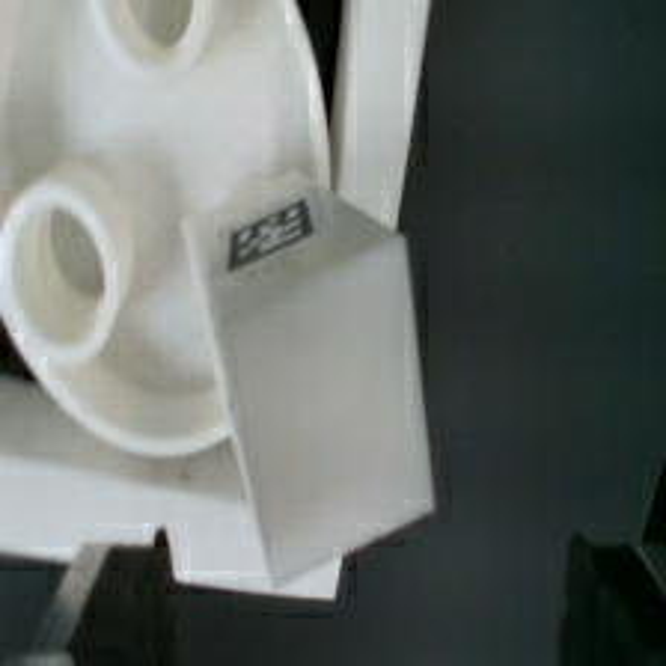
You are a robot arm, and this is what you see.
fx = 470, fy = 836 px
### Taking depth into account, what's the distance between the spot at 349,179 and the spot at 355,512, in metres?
Approximately 0.068 metres

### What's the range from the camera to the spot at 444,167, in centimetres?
Approximately 18.2 centimetres

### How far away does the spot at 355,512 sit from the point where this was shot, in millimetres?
Approximately 96 millimetres

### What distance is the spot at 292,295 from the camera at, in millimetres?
Approximately 85 millimetres

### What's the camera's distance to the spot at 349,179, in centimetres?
Approximately 14.6 centimetres

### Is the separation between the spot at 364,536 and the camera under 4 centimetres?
No

